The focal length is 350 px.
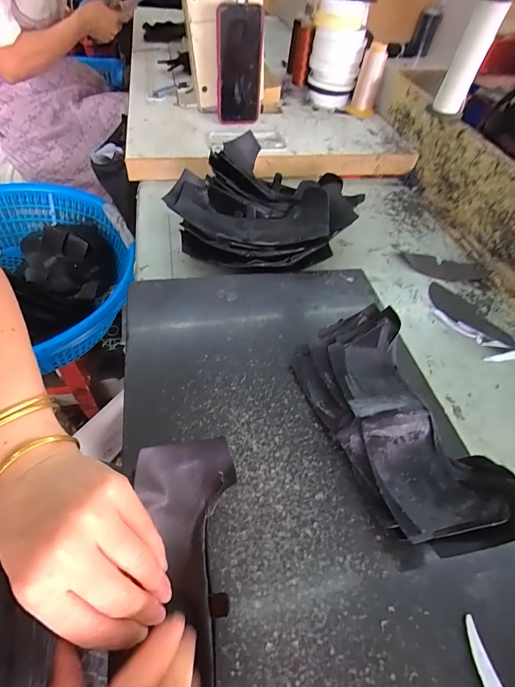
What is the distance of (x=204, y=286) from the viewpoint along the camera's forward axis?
16.13 inches

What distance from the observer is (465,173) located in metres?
0.59

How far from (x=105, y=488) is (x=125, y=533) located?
2.7cm

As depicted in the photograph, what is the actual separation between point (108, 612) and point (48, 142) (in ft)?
3.67

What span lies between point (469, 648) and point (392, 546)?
0.225ft

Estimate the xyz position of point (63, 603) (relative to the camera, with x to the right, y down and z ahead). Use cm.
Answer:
(-9.7, 13.0, 16.1)

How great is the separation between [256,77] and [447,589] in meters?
0.84

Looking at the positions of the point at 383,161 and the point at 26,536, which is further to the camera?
the point at 383,161

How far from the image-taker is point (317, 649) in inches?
8.34

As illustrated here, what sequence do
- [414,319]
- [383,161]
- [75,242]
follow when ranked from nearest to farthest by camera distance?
1. [414,319]
2. [383,161]
3. [75,242]

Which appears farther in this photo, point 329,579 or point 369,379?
point 369,379

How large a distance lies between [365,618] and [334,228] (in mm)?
395

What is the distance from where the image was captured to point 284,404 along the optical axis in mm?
325

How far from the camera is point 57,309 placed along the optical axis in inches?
24.45

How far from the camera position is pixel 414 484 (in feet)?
0.87

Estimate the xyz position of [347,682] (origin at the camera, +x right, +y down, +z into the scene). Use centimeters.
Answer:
(5.4, 20.7, 20.4)

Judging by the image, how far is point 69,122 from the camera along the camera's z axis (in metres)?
0.92

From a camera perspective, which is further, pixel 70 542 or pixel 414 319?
pixel 414 319

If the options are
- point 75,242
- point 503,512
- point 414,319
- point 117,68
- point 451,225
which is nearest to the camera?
point 503,512

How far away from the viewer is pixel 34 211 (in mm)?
850

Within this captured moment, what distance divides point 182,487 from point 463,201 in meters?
0.63

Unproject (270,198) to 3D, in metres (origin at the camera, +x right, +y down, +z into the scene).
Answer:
(0.017, -0.203, 0.503)

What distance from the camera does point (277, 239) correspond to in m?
0.46
